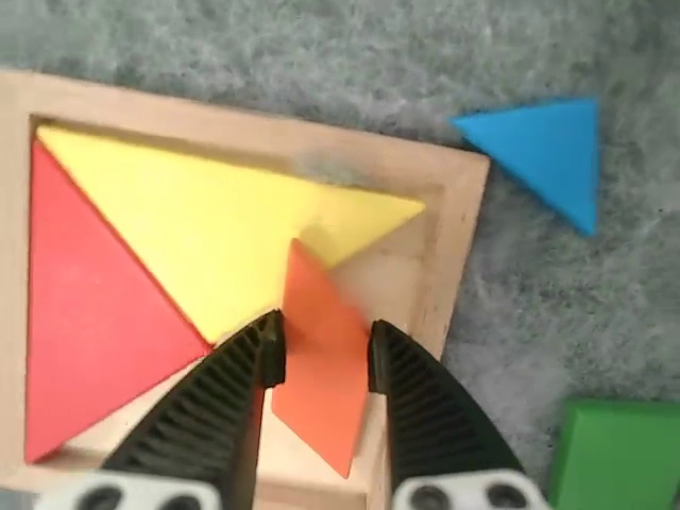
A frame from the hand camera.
the depth at the spot at (448, 485) in centimeters? Return JSON.
Answer: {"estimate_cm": 10.8}
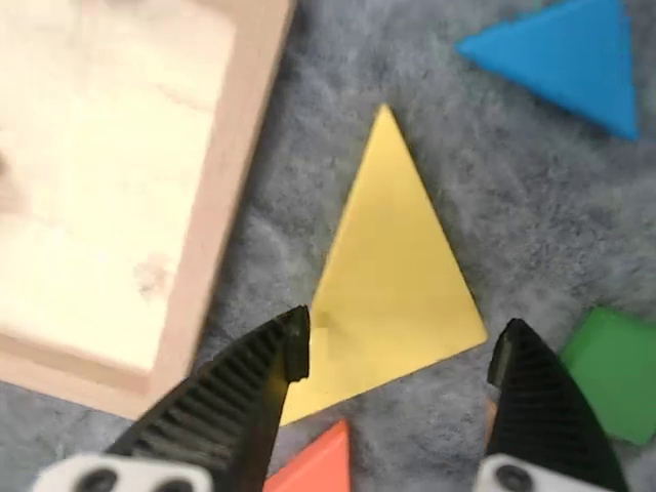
the depth at the spot at (75, 313) in centimeters? Return JSON.
Answer: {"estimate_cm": 28.5}
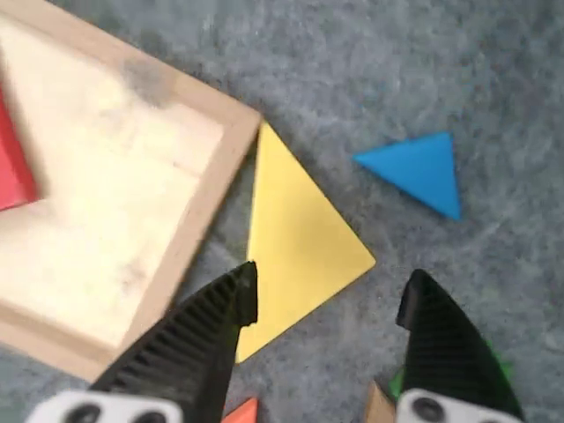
the depth at the spot at (54, 185) in centimeters? Return JSON.
Answer: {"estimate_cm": 39.5}
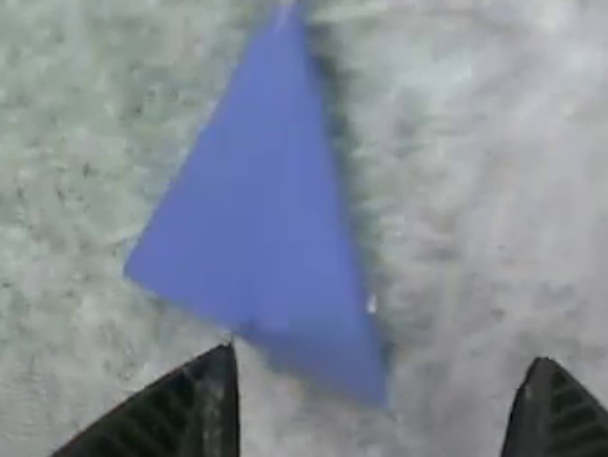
the depth at the triangle at (253, 219) in centimeters? Return JSON.
Answer: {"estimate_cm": 12.7}
